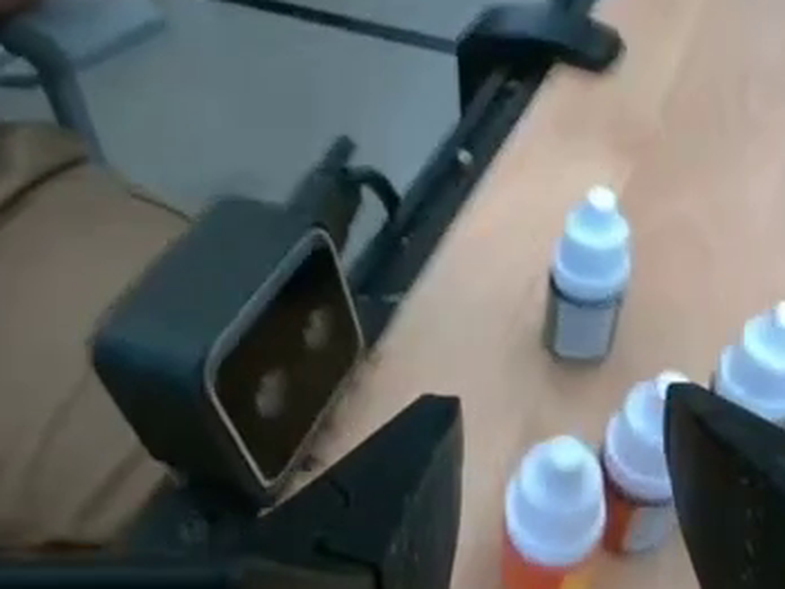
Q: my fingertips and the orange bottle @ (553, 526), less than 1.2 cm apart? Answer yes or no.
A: no
